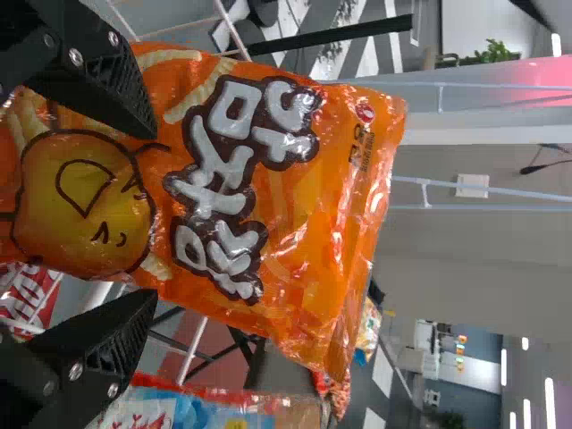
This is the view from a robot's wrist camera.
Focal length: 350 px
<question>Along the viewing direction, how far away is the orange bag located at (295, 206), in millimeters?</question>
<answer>170 mm</answer>
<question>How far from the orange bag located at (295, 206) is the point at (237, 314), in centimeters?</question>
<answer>5.8 cm</answer>
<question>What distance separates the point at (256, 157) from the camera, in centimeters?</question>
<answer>17.4 cm</answer>
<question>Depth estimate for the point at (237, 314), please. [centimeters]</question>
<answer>16.7 cm</answer>
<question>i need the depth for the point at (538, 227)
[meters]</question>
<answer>1.229 m</answer>
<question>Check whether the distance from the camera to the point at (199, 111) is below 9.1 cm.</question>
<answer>no</answer>
